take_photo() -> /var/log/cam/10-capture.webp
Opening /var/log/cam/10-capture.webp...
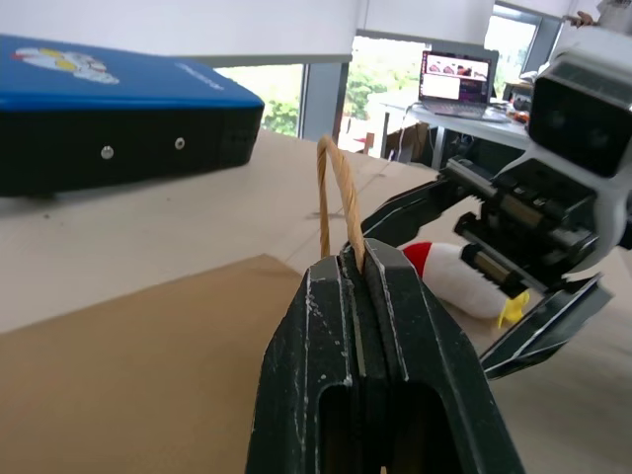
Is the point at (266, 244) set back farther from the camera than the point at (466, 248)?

Yes.

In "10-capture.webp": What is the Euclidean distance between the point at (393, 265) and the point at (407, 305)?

Approximately 1.2 centimeters.

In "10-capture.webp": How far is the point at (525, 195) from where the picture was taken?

Approximately 17.8 centimeters.

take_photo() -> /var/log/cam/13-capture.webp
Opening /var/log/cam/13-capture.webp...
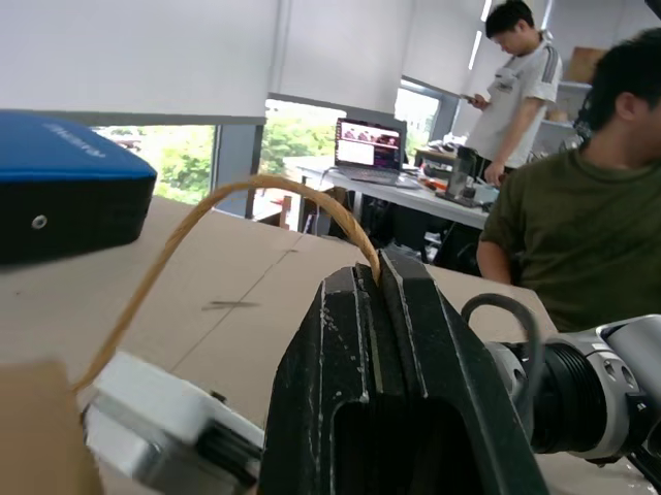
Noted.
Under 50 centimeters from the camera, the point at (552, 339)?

Yes.

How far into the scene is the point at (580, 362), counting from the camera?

Approximately 21.9 centimeters.

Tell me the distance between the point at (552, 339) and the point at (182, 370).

Approximately 26.2 centimeters.

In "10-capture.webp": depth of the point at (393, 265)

Approximately 7.7 centimeters.

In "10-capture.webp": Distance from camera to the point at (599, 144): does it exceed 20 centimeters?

No.

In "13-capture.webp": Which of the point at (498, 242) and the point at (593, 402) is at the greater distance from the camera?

The point at (498, 242).

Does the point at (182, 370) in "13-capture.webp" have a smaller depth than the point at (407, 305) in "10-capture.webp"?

No.

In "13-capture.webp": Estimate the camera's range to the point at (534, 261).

Approximately 92.6 centimeters.

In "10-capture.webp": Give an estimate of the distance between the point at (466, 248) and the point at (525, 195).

Approximately 4.3 centimeters.

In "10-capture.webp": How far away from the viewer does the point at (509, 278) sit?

Approximately 19.5 centimeters.

